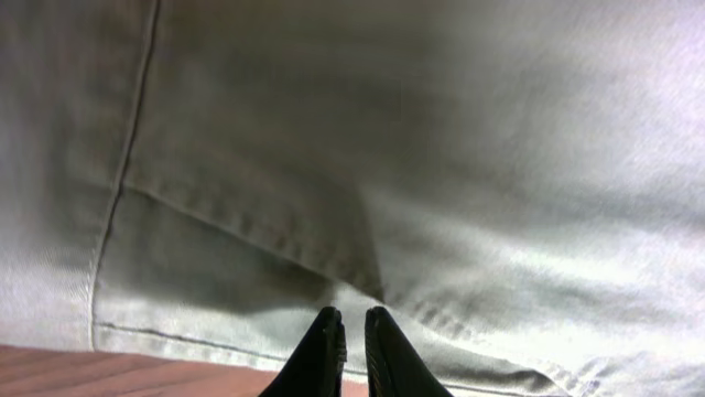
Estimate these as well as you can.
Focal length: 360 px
what is distance of the shorts at column 442, row 165 to the camera That's 9.6 centimetres.
what is distance of pixel column 584, row 78 to the camera That's 8.6 centimetres.
what is distance of pixel column 423, row 117 to the camera That's 9.0 centimetres.
what is distance of pixel column 593, row 239 to the camera That's 10.5 centimetres.
what is distance of pixel column 143, row 38 to the camera That's 8.0 centimetres.
what is distance of pixel column 71, row 272 to the camera That's 10.4 centimetres.
please estimate depth for pixel column 567, row 151 Close to 9.5 centimetres.
Under 10 centimetres from the camera, pixel column 268, row 20? Reply YES or NO. YES
